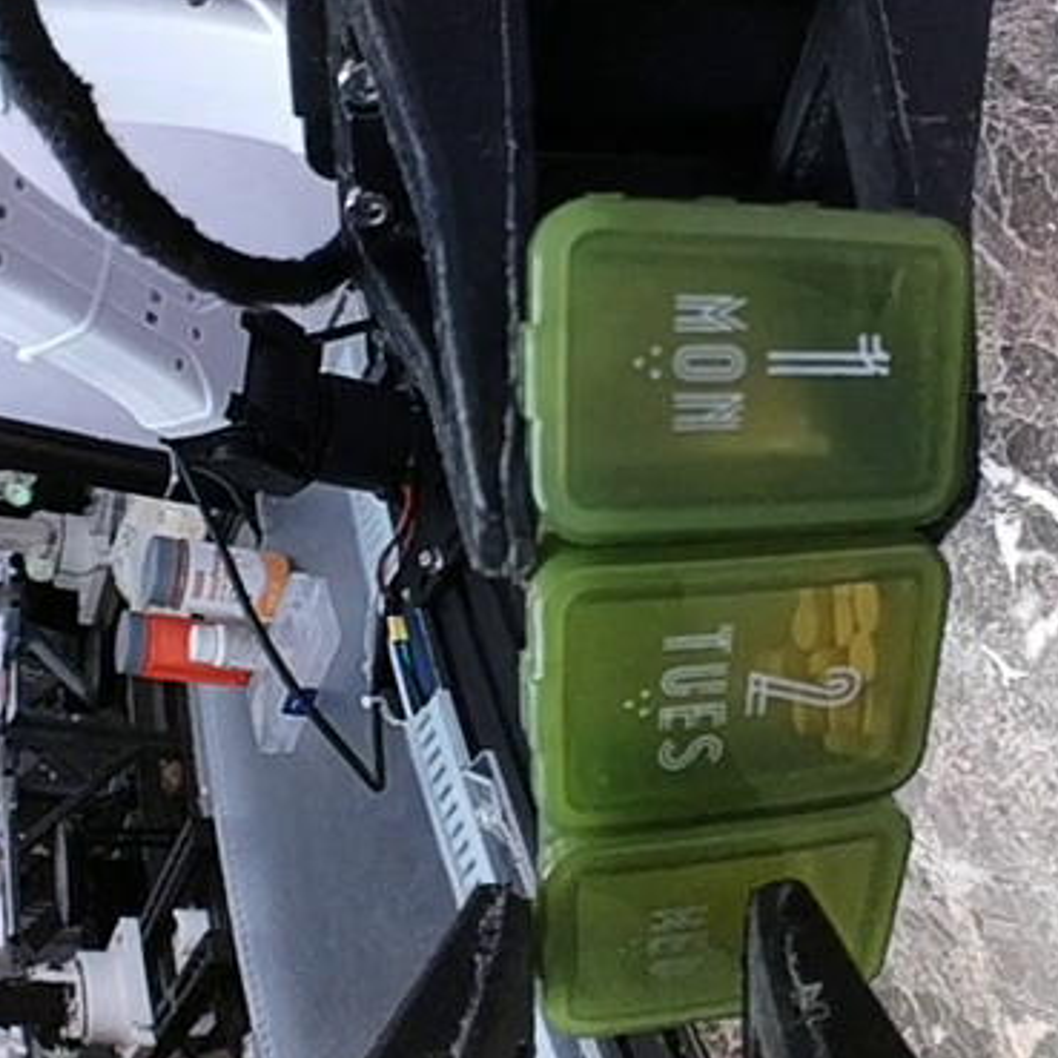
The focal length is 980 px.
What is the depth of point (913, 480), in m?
0.087
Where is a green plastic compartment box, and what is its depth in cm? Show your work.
Position in the image: (749, 368)
Opposite edges: (746, 207), (746, 531)
Span in the image = 531 − 207 = 324 px
Physical span ≈ 2.8 cm
Distance = focal length × physical span / span in the image = 980 × 2.8 / 324 = 8.5 cm
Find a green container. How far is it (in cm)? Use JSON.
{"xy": [723, 680], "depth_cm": 8.8}
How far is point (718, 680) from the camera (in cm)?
8.7
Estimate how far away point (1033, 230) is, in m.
0.281
